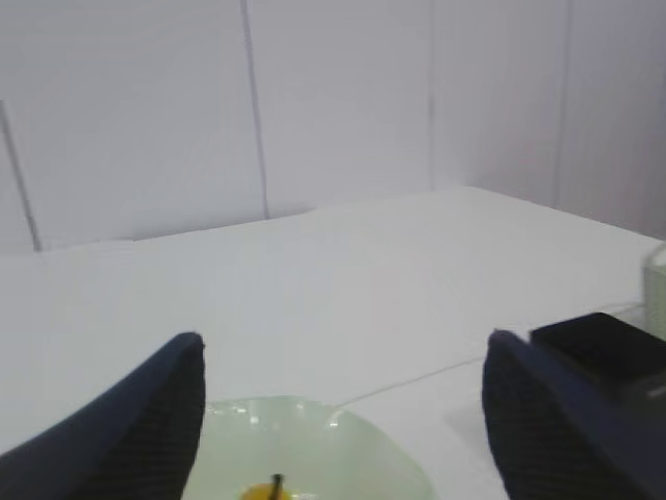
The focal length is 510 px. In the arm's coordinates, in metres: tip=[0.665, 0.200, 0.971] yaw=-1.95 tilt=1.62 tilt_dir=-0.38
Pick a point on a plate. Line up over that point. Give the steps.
Plate: pixel (324, 454)
Going straight down, the gripper lands: below the image
Gap right in the image ≈ -0.008 m
Gap up in the image ≈ 0.178 m
Image right, in the arm's axes = (cos(yaw), sin(yaw)) = (cos(-1.95), sin(-1.95)) = (-0.370, -0.929)
Image up, in the arm's axes = (-sin(yaw), cos(yaw)) = (0.929, -0.370)
Move = gap right * image right + gap up * image up = -0.008 * (-0.370, -0.929) + 0.178 * (0.929, -0.370) = (0.168, -0.058) m
New position = tip + move = (0.665, 0.200) + (0.168, -0.058) = (0.833, 0.142) m
Distance to move = sqrt(0.168^2 + (-0.058)^2) = 0.178 m
Lined up before moving (within 0.02 m)? 0.178 >= 0.02, so no
